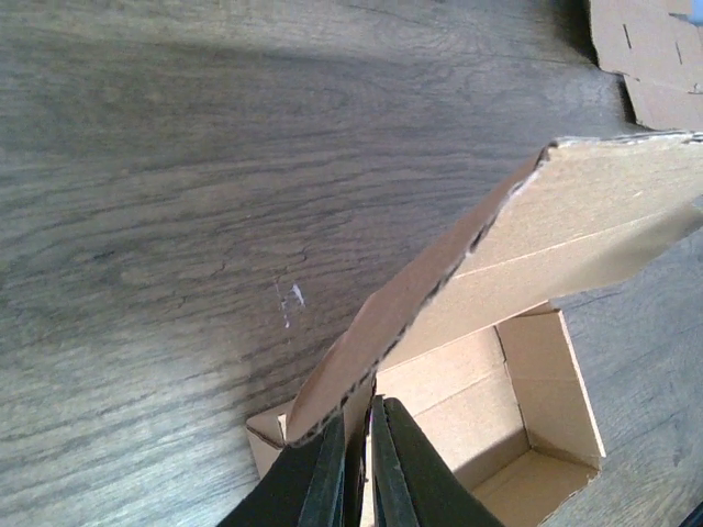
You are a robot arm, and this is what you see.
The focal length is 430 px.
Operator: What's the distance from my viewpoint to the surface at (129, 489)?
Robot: About 18.2 centimetres.
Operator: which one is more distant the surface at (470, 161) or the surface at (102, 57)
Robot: The surface at (470, 161).
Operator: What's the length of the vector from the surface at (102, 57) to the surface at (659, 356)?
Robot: About 46.9 centimetres.
